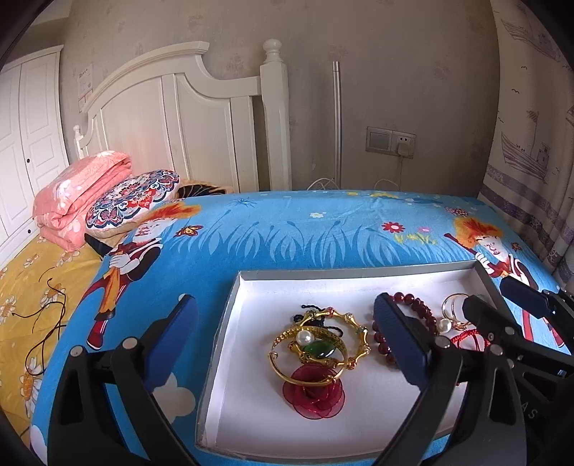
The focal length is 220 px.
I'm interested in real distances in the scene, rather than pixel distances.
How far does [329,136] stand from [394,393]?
729 mm

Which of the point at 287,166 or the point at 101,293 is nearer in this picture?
the point at 101,293

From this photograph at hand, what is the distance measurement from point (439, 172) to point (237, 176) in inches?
29.79

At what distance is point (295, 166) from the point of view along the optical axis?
2.547 ft

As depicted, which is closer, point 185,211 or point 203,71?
point 185,211

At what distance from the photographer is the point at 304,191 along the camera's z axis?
1.427 ft

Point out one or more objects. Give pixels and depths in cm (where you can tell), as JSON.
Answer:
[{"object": "red flower", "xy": [314, 394], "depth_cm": 12.1}, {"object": "white headboard", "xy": [172, 125], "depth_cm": 74.3}, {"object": "pearl", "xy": [305, 336], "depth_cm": 16.7}, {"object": "patterned pillow", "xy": [133, 197], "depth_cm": 52.6}, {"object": "white tray", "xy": [251, 394], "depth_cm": 14.0}, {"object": "curtain", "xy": [531, 161]}]

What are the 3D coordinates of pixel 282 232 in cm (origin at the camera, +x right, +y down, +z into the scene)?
(-0.6, -0.6, 32.8)

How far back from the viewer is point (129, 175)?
87.7 cm

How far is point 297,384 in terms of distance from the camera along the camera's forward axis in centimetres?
12.6

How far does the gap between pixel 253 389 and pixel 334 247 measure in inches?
8.06

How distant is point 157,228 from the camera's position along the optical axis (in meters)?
0.342

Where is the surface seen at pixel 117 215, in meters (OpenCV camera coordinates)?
(-0.476, -0.059, 0.492)

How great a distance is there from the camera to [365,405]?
125 millimetres

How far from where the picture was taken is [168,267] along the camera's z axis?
268 mm

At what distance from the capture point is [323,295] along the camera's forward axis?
0.702ft

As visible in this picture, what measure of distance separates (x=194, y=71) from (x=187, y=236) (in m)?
0.693

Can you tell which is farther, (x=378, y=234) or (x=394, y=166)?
(x=394, y=166)
